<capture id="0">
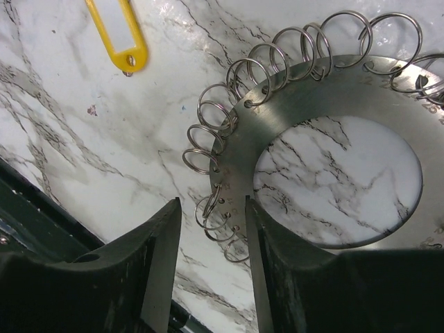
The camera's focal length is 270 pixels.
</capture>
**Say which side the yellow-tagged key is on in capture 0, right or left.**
left

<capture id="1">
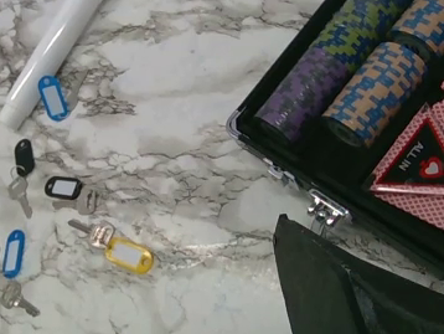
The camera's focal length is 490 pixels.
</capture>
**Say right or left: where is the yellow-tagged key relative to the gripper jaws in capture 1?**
left

